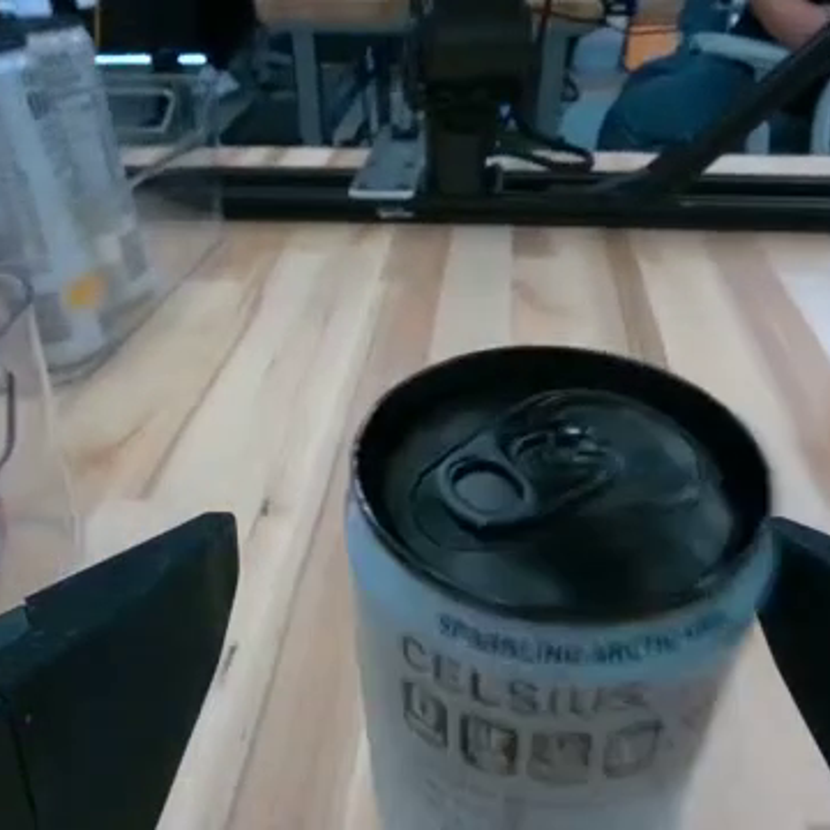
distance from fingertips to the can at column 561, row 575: 0.03 meters
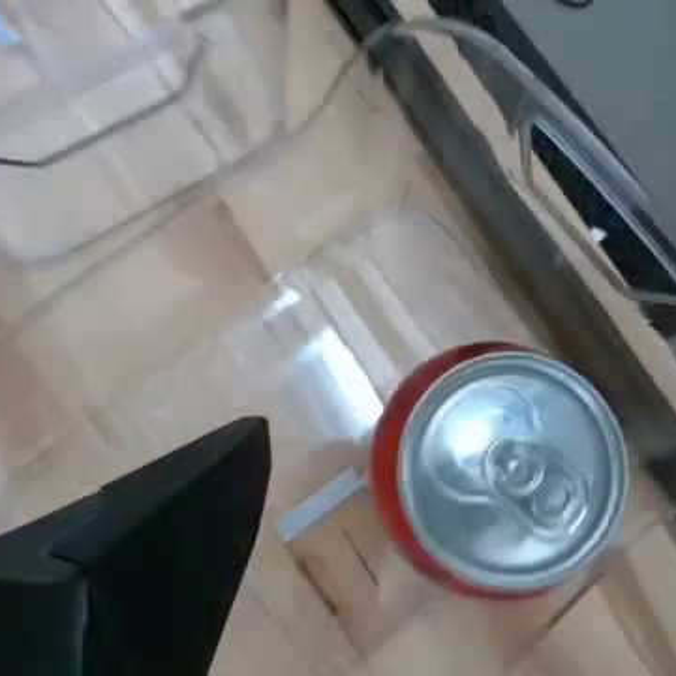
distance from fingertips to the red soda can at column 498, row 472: 0.03 meters
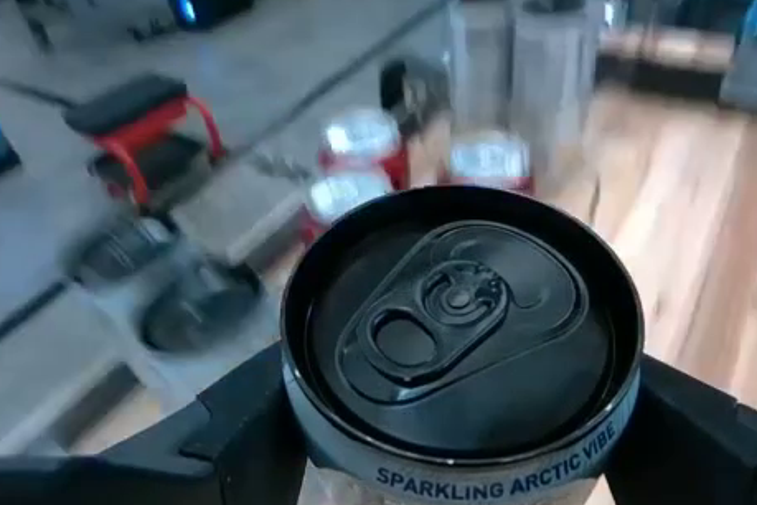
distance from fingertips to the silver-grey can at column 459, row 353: 0.03 meters
